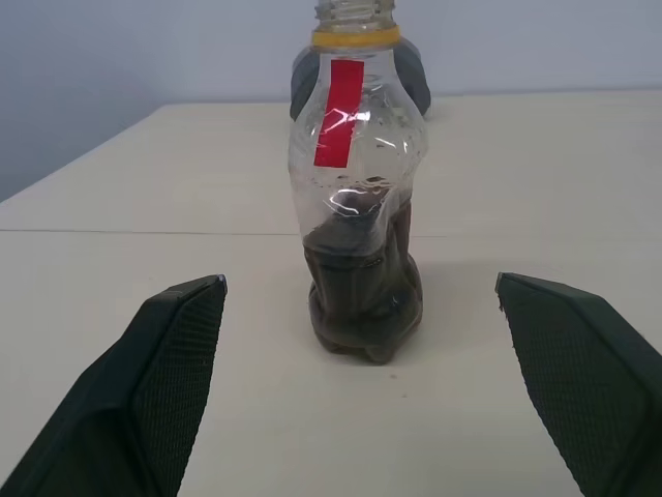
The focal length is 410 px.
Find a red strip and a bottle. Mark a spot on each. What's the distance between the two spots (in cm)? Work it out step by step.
Red strip: at (334, 144), depth ≈ 14.7 cm
Bottle: at (357, 139), depth ≈ 14.7 cm
Difference across the image ≈ 0.8 cm
Depth difference = 14.7 - 14.7 = 0.0 cm
Distance = √(difference across the image² + depth difference²) = √(0.8² + 0.0²) = 0.8 cm
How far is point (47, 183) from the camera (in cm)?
41.3
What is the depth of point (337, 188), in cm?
15.3
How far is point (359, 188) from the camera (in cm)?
15.3
